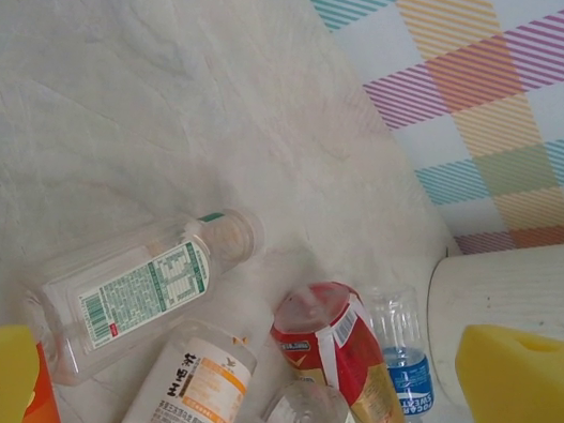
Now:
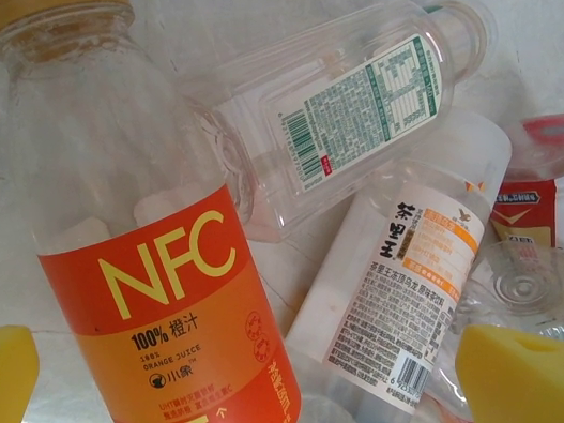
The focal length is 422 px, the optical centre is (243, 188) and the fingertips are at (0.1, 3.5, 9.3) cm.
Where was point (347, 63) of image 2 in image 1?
[135, 261]
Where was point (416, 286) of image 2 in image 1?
[190, 418]
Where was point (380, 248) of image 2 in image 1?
[168, 389]
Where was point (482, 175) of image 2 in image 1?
[245, 332]
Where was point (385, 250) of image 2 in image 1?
[171, 390]
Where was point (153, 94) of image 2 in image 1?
out of view
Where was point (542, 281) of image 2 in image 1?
[316, 414]
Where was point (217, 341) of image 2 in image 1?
out of view
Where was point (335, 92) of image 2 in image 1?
[123, 281]
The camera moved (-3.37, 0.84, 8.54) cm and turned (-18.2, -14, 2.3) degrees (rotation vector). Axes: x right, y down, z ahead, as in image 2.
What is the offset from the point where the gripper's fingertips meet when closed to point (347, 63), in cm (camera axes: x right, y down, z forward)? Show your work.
Same point in image 1: (135, 261)
Lens distortion: small
Corrected for the turn = (135, 261) rotated by (18.2, 14, -2.3) degrees = (242, 127)
Disparity in x = 242 - 347 = -105 px
Pixels from centre = 242 - 243 = -1 px
Depth = (focal length * move right - pixels from centre * move ahead) / disparity = (422 * (-3.37) - (-1) * 8.54) / (-105) = (-1422.14 - (-8.54)) / (-105) = -1413.6 / (-105) = 13.5 cm
Right of the camera = (x - centre x) * depth / focal length = (347 - 243) * 13.5 / 422 = 3.3 cm
Down from the camera = (y - centre y) * depth / focal length = (63 - 188) * 13.5 / 422 = -4.0 cm
From the fingertips = (right, down, depth) - fingertips = (3.3, -4.0, 13.5) - (0.1, 3.5, 9.3) = (3.2, -7.5, 4.2) cm
Would closing now pinch that exact spot? no
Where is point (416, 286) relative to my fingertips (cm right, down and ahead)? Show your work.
Same point in image 1: (190, 418)
Lens distortion: small
Corrected for the turn = (190, 418) rotated by (18.2, 14, -2.3) degrees = (300, 265)
Disparity in x = 300 - 416 = -116 px
Pixels from centre = 300 - 243 = 57 px
Depth = (focal length * move right - pixels from centre * move ahead) / disparity = (422 * (-3.37) - 57 * 8.54) / (-116) = (-1422.14 - 486.78) / (-116) = -1908.92 / (-116) = 16.5 cm
Right of the camera: about 6.9 cm
Down from the camera: about 3.9 cm
From the fingertips = (right, down, depth) - fingertips = (6.9, 3.9, 16.5) - (0.1, 3.5, 9.3) = (6.8, 0.4, 7.2) cm
Would closing now pinch that exact spot? no
